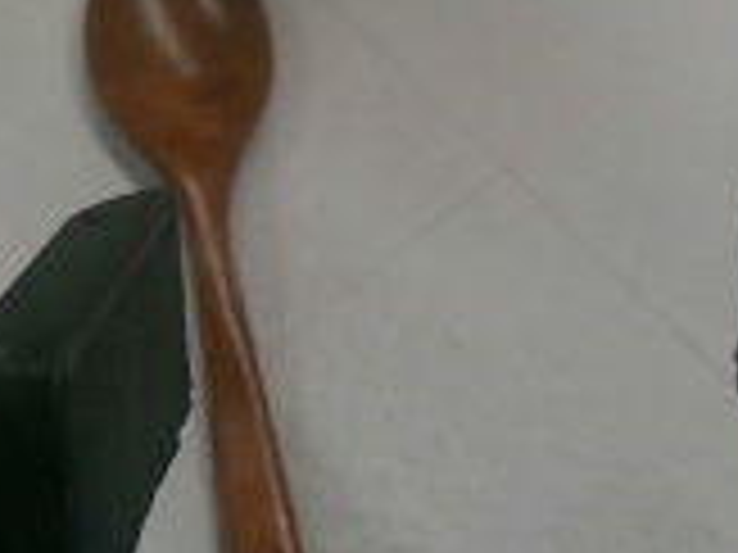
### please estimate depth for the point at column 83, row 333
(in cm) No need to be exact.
7 cm

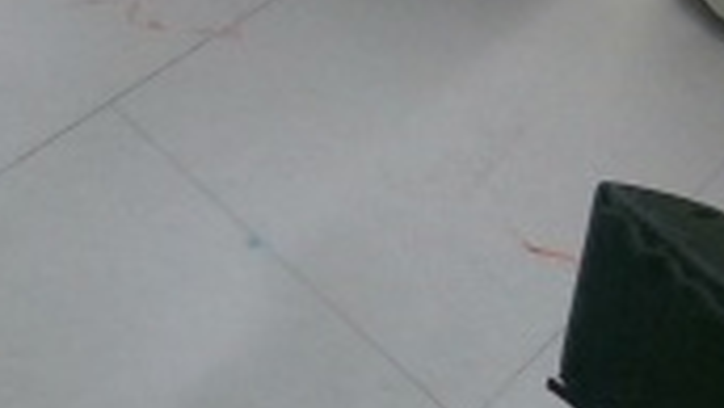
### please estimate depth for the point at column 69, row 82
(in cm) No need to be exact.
18 cm

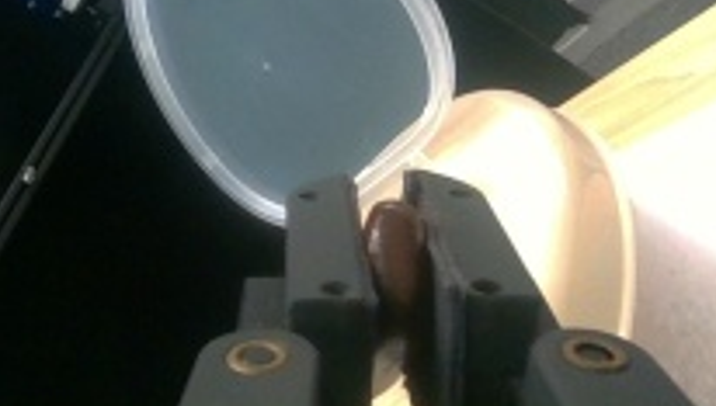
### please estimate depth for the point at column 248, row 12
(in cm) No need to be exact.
27 cm

